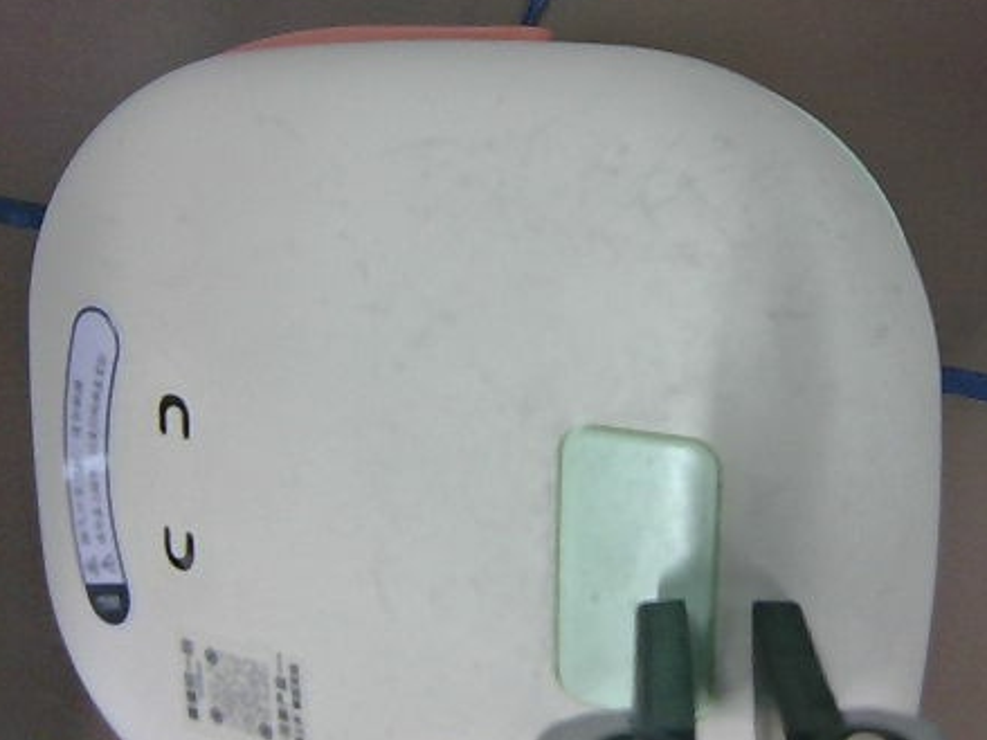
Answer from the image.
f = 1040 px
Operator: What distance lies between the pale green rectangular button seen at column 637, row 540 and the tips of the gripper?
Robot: Roughly 40 mm
